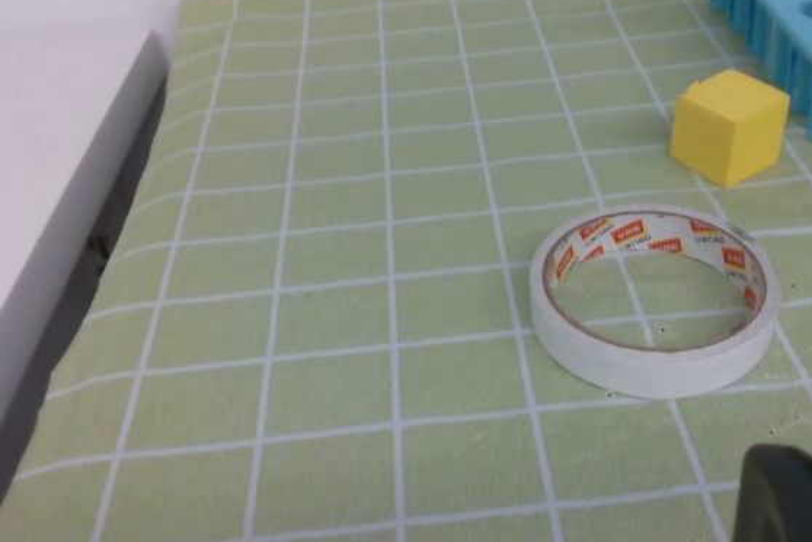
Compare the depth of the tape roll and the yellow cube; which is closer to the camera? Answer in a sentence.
In the comparison between the tape roll and the yellow cube, the closer to the camera is the tape roll.
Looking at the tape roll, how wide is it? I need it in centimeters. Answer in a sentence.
The real-world width of the tape roll is close to 9.0 centimetres.
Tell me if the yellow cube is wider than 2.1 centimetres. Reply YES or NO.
YES
